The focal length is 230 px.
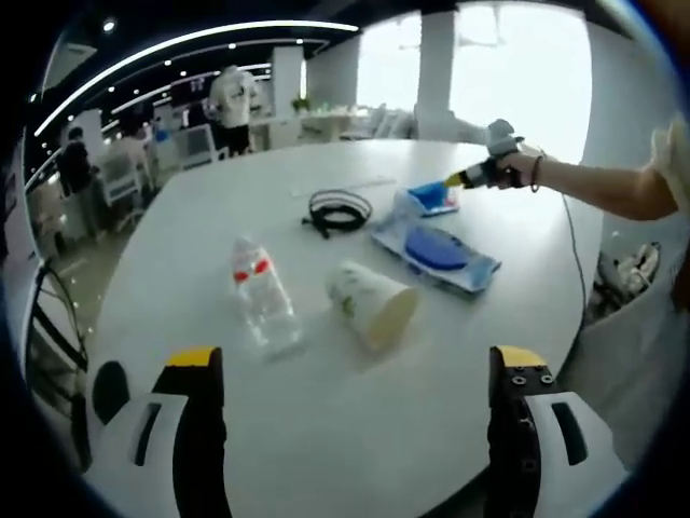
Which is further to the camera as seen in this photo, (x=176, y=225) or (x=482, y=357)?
(x=176, y=225)

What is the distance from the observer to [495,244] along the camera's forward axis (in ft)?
1.253

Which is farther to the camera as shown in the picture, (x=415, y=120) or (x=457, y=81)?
(x=457, y=81)

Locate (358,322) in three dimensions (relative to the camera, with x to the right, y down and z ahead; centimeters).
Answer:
(0.4, 6.2, 20.0)

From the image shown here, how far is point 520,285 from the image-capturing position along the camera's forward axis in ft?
0.964

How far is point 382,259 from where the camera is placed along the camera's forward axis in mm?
335

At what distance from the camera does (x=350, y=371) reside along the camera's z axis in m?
0.198

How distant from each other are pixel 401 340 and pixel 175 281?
333 millimetres

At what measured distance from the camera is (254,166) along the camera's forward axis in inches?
28.26

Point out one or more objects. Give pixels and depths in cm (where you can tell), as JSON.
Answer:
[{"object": "paper cup", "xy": [372, 305], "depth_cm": 19.4}, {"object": "black cable coil", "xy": [337, 208]}, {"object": "blue wipes pack", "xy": [437, 251], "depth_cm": 33.3}, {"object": "toppled water bottle", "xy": [261, 296]}]

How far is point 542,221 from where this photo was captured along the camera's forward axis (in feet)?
1.613

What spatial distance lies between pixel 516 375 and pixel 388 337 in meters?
0.161

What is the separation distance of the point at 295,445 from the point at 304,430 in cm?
1.7

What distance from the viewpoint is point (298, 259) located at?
12.89 inches

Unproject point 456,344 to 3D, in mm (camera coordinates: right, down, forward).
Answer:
(113, 101, 220)

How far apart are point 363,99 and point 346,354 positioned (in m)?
4.583

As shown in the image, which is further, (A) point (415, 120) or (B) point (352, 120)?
(B) point (352, 120)

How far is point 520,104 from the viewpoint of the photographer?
1451 mm
